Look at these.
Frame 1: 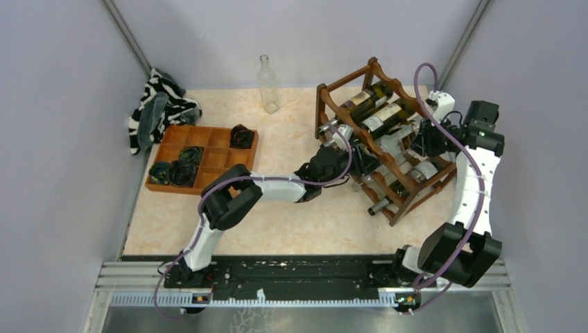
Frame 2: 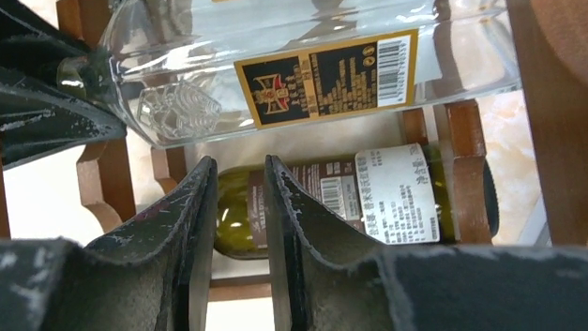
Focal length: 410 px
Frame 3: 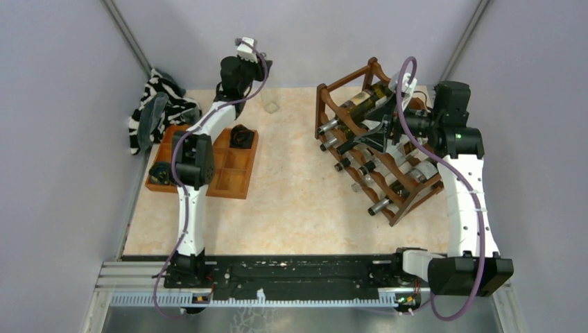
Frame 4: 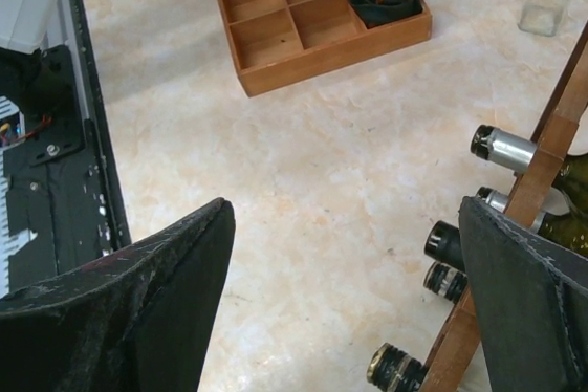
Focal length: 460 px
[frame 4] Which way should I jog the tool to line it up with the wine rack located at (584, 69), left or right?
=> Right.
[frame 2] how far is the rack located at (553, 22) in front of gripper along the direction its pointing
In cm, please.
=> 0.5 cm.
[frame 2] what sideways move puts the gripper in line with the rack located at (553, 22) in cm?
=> Right by 8.4 cm.
